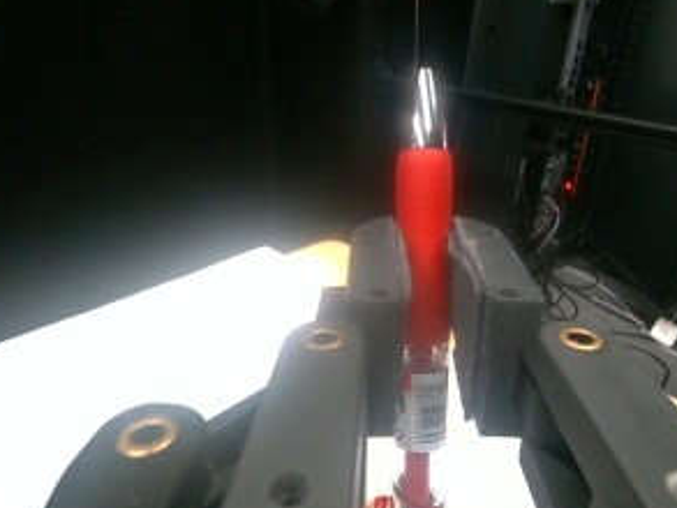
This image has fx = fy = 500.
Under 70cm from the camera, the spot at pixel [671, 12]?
No.
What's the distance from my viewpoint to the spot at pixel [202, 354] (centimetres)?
41.0cm.
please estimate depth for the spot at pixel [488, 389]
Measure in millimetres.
79mm.
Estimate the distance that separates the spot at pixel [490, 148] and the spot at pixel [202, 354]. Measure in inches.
47.2in.
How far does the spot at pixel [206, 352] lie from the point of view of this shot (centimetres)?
41.2cm.
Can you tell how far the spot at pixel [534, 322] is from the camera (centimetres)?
7.3cm.
